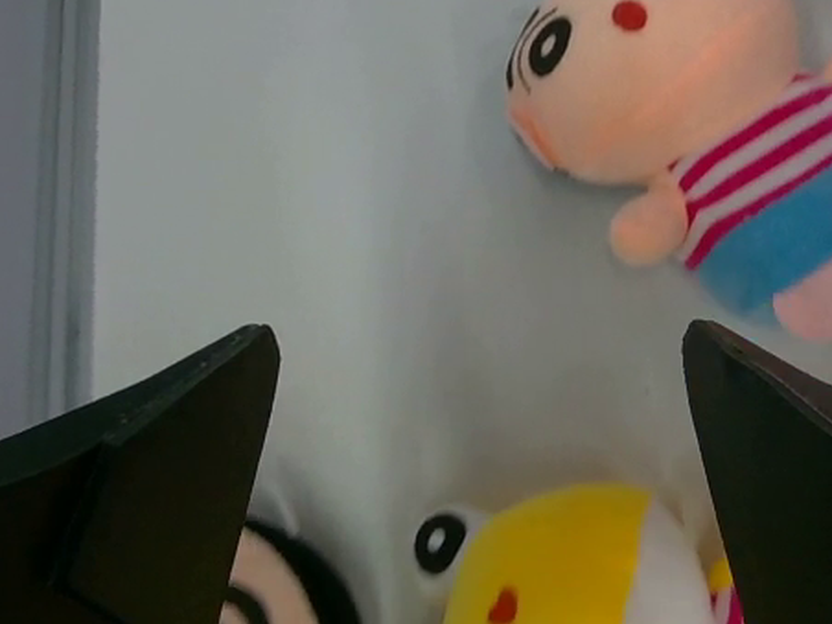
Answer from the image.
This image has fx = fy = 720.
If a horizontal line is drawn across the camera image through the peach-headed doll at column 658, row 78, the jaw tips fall below it.
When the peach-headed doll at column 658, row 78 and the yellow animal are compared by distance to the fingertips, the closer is the yellow animal.
